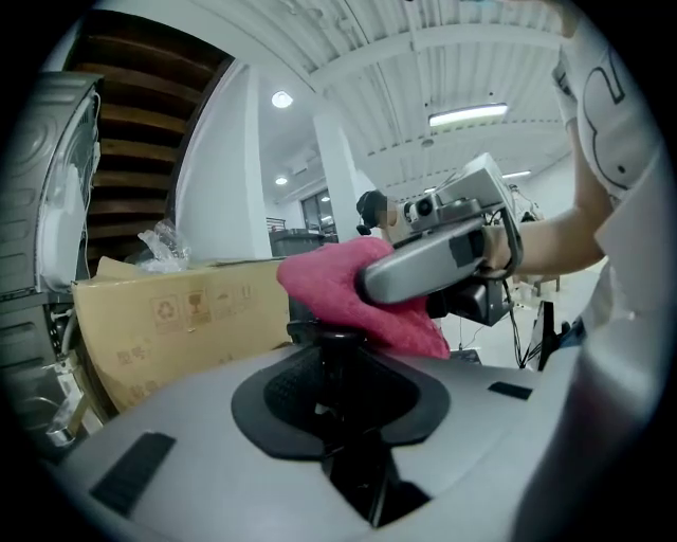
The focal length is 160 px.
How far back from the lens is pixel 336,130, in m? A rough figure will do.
~1.27 m
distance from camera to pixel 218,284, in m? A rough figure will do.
~0.30 m
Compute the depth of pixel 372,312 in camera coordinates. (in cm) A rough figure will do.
~8 cm
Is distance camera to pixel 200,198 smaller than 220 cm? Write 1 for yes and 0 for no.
1
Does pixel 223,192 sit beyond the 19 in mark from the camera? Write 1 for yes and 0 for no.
1
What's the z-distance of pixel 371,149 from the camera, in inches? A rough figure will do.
~98 in
